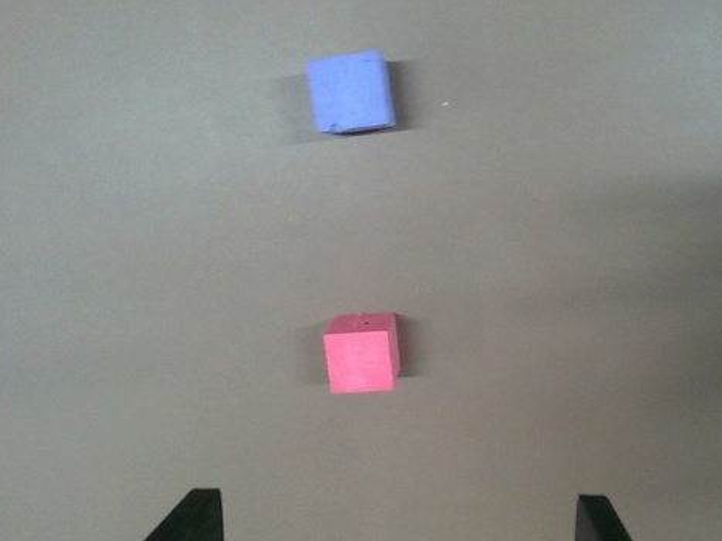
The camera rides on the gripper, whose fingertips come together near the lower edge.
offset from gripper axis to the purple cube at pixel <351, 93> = left by 6 cm and up by 21 cm
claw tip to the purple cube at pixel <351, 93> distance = 41 cm
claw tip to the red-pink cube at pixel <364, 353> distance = 40 cm
